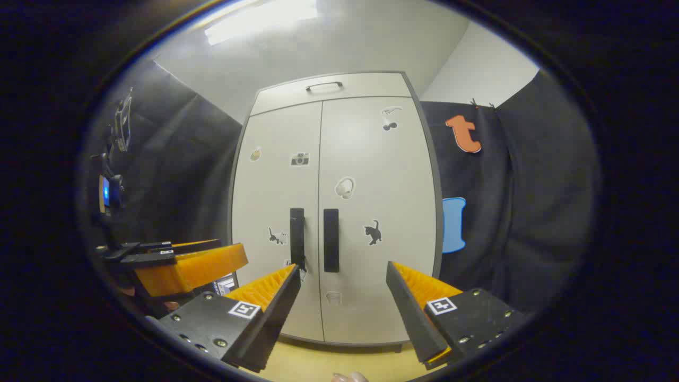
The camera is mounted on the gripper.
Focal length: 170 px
1. Depth estimate for the pale double-door shoe cabinet seen at (365,223), please.
A: 0.687 meters B: 0.992 meters C: 0.329 meters D: 0.475 meters
C
2. Which one's nearer, the spot at (214,157) or the spot at (356,285)?
A: the spot at (356,285) B: the spot at (214,157)
A
3. Give me the direct distance from the pale double-door shoe cabinet seen at (365,223) to the spot at (324,218).
A: 0.339 meters B: 0.082 meters C: 0.166 meters
B
4. I'm wondering how far the spot at (440,126) is from the spot at (306,184).
A: 0.775 meters B: 0.491 meters C: 1.222 meters
A
